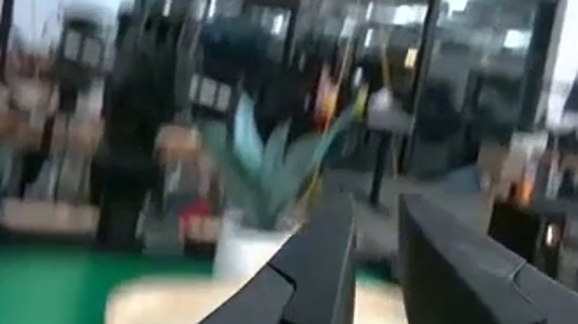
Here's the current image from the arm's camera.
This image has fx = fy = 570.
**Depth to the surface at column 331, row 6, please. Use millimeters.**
3798 millimeters.

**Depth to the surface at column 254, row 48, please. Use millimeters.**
3731 millimeters.

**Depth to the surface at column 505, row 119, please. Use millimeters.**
4247 millimeters.

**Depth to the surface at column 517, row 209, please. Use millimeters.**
3130 millimeters.

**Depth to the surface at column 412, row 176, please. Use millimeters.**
4162 millimeters.

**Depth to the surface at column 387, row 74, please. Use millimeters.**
3932 millimeters.

